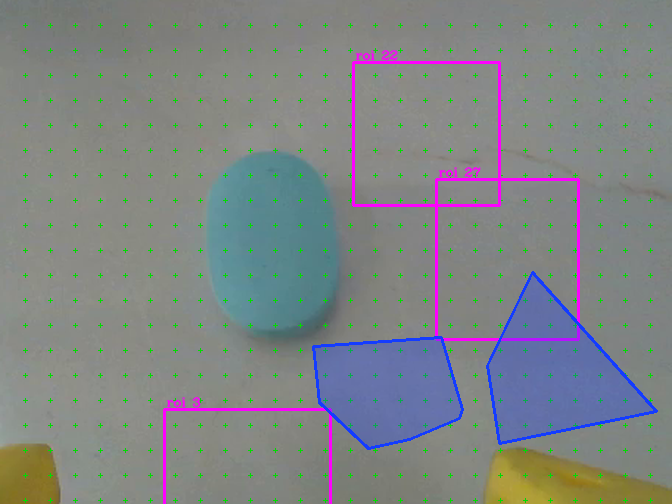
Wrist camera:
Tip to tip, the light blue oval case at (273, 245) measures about 0.060 m.
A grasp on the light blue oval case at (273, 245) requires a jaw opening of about 0.040 m.
